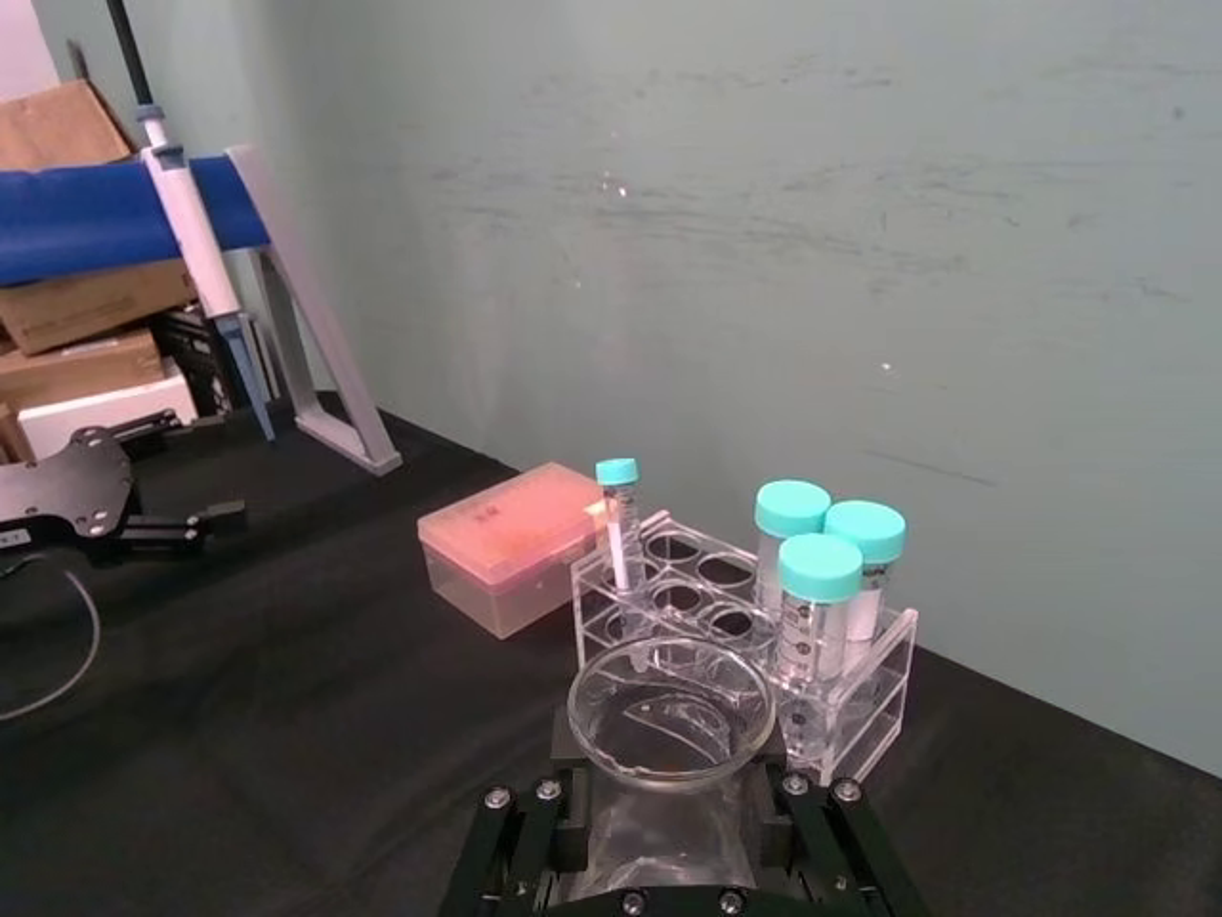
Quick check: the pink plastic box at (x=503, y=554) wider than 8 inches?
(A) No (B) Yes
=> (A) No
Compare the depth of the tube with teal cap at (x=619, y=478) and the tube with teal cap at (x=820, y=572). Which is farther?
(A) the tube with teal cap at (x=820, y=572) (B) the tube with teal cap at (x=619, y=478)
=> (B) the tube with teal cap at (x=619, y=478)
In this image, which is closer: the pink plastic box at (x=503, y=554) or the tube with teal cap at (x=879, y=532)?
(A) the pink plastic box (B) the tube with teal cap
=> (B) the tube with teal cap
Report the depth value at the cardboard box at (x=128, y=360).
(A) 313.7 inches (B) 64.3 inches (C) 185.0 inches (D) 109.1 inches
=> (B) 64.3 inches
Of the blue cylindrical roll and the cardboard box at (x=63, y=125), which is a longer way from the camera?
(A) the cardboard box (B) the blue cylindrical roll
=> (A) the cardboard box
